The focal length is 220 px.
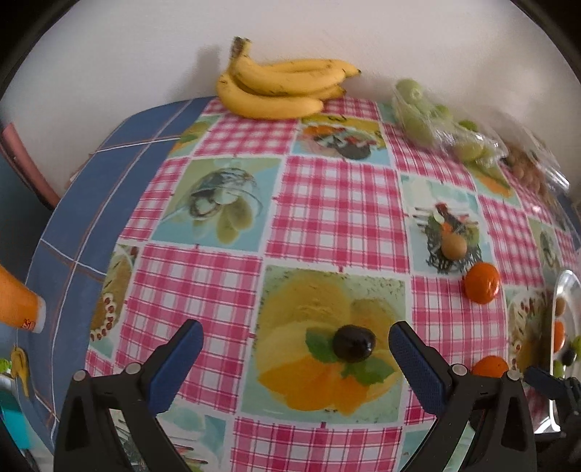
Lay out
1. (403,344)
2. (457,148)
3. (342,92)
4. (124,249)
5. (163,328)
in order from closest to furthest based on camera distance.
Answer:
(403,344), (163,328), (124,249), (457,148), (342,92)

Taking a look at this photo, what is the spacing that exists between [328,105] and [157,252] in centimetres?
32.3

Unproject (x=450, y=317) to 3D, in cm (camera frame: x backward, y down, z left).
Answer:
(-15.1, 5.2, -13.3)

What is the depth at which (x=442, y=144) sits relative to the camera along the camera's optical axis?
22.2 cm

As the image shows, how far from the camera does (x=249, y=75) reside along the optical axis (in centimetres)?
23.3

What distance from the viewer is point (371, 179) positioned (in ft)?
0.70

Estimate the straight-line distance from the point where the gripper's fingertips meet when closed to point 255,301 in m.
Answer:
0.04

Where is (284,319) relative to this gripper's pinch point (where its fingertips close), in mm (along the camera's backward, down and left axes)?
(-27, 11, 7)

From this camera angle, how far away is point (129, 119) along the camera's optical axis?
1.155 ft

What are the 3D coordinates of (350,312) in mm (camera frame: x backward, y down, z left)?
(-158, 42, -42)

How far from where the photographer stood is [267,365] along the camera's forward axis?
14.3 cm

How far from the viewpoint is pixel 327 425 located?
12.1cm

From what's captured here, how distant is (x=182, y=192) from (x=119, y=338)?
0.16 meters

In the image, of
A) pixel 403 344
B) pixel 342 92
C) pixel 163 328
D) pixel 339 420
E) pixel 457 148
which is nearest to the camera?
pixel 403 344

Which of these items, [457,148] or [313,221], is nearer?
[313,221]

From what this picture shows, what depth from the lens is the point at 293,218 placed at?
19.6 cm

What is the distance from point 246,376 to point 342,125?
0.31 metres

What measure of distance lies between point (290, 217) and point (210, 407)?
6.71 inches

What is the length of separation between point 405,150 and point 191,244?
27.4 cm

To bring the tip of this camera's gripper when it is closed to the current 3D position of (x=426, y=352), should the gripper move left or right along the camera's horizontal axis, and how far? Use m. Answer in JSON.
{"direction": "right", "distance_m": 0.054}

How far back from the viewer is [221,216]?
0.20m

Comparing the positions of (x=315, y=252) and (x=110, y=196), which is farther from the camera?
(x=110, y=196)

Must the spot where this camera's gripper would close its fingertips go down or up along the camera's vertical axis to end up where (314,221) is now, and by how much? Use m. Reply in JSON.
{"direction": "up", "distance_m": 0.065}

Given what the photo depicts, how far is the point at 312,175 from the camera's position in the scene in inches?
8.56

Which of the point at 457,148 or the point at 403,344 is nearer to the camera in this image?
the point at 403,344

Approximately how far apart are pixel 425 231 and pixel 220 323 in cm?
19.9

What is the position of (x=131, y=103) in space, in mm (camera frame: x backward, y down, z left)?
(-333, -368, 392)
